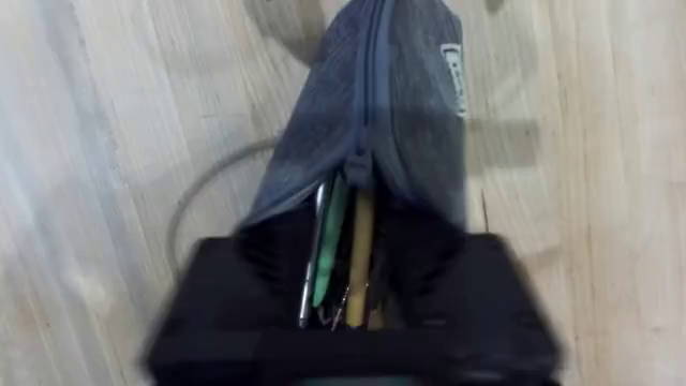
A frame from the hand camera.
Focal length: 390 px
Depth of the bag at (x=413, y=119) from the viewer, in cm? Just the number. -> 17.2
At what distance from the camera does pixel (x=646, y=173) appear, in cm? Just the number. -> 25.1
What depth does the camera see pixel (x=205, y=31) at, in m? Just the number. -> 0.243
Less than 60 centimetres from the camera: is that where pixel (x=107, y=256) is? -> yes
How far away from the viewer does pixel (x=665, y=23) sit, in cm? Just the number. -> 23.7
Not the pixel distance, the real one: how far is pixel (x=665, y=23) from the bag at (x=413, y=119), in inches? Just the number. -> 7.4
